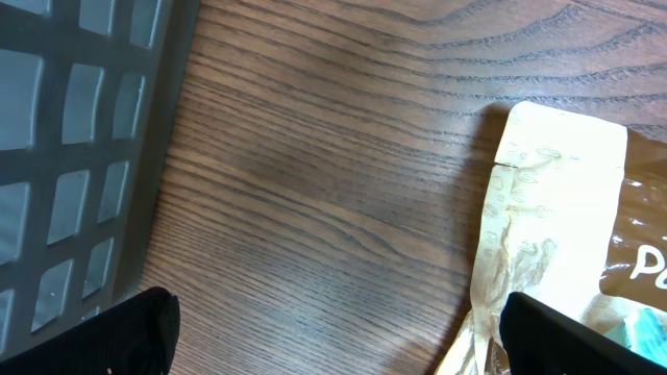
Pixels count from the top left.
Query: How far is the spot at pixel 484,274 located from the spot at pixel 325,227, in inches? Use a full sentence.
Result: The spot at pixel 325,227 lies at a distance from the spot at pixel 484,274 of about 3.2 in.
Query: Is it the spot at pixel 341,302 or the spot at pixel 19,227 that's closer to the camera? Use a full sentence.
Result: Out of the spot at pixel 341,302 and the spot at pixel 19,227, closest to the camera is the spot at pixel 19,227.
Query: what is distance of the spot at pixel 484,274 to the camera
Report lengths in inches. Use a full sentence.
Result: Along the camera's viewing axis, the spot at pixel 484,274 is 5.5 in out.
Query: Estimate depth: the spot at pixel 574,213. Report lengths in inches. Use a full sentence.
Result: Along the camera's viewing axis, the spot at pixel 574,213 is 4.9 in out.
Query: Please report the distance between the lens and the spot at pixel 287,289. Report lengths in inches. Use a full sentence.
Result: In this image, the depth of the spot at pixel 287,289 is roughly 7.5 in.
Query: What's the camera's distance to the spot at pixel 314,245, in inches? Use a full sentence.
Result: Looking through the camera, the spot at pixel 314,245 is about 7.3 in away.
